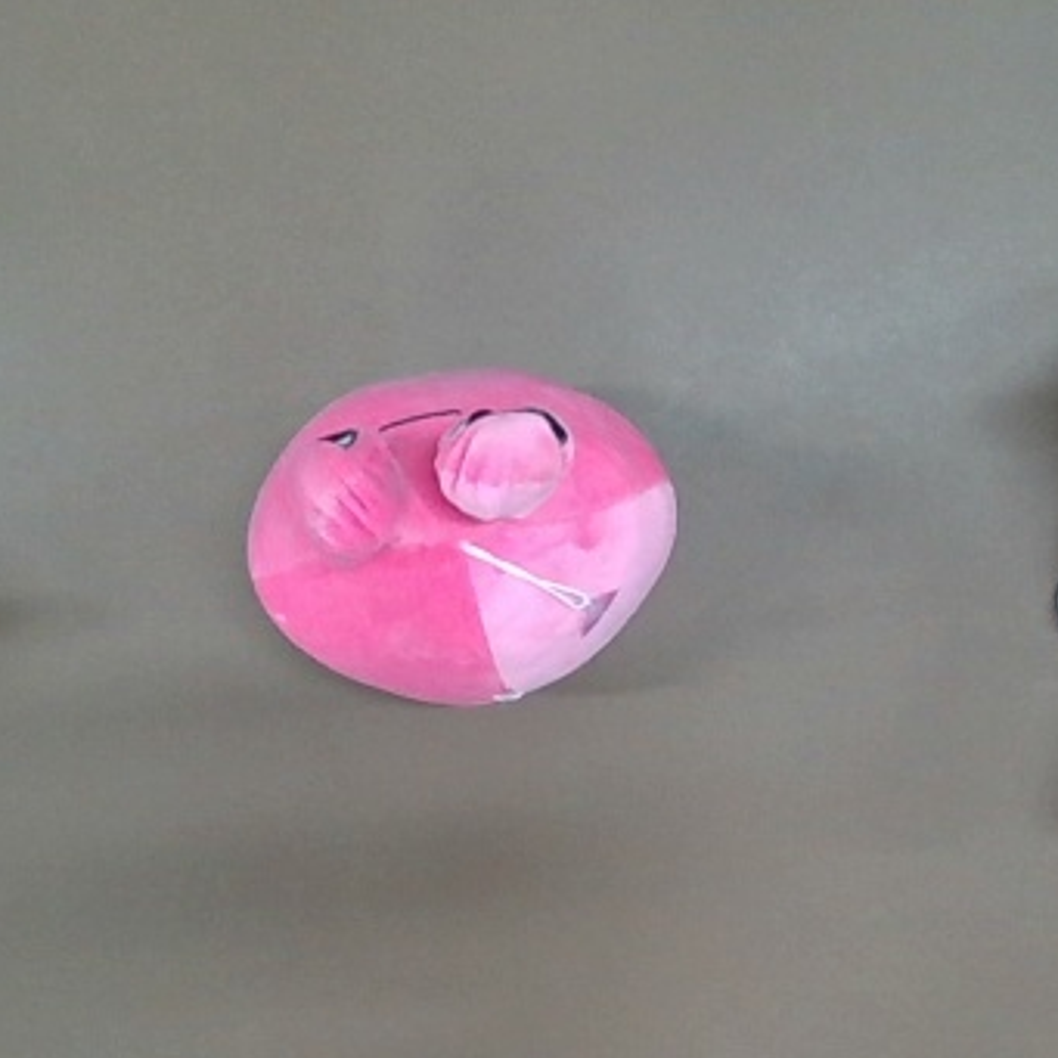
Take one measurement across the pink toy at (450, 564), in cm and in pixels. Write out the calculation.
Actual size ~ 15.0 cm
Opposite edges: (406, 697), (514, 373)
Size in the image = sqrt((514 - 406)**2 + (697 - 373)**2) = 342 px
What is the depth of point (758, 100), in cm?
58.5
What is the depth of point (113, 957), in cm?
66.0
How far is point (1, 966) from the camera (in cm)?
66.2
